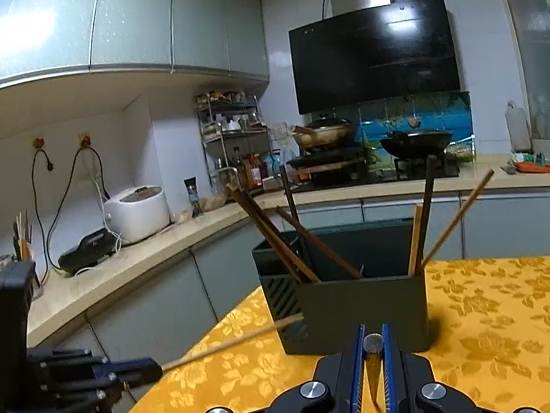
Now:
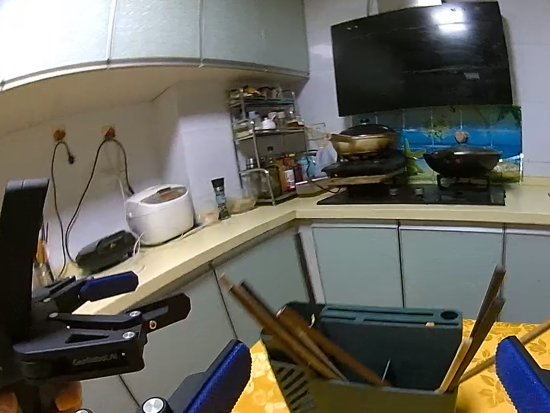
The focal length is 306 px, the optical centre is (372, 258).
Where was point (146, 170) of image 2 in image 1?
[120, 176]
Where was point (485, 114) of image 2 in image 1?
[435, 101]
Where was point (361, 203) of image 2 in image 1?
[325, 188]
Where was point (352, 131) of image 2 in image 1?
[313, 125]
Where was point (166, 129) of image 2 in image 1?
[138, 134]
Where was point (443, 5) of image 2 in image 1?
[392, 4]
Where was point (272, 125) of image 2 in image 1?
[237, 126]
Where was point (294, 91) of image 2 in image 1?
[256, 95]
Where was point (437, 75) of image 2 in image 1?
[389, 69]
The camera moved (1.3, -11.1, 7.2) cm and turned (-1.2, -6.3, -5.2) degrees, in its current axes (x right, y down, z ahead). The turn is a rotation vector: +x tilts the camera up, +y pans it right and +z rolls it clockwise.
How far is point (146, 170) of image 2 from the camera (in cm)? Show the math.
In image 1: (120, 176)
Lens distortion: too large to triangulate
Depth: about 112.2 cm
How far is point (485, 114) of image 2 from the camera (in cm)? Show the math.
In image 1: (435, 101)
Lens distortion: too large to triangulate
Depth: about 127.5 cm
